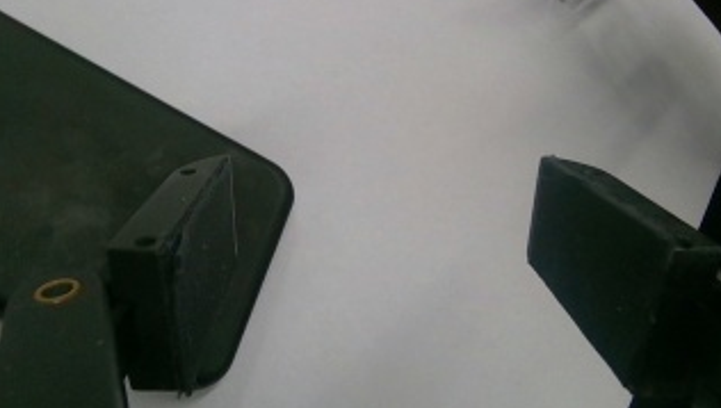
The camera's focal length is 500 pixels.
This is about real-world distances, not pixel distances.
**Work out how far the spot at pixel 683,12 is from the spot at pixel 605,374.**
38.9 cm

**How far into the scene is the spot at pixel 293,137, counting from the camera?**
19.2 cm

**Which of the spot at pixel 414,58 or the spot at pixel 160,270 is the shorter distance from the camera?**
The spot at pixel 160,270

**distance camera the spot at pixel 293,311**
16.6 cm

**Can you tell how far the spot at pixel 411,85 is from the camera?**
23.9 cm

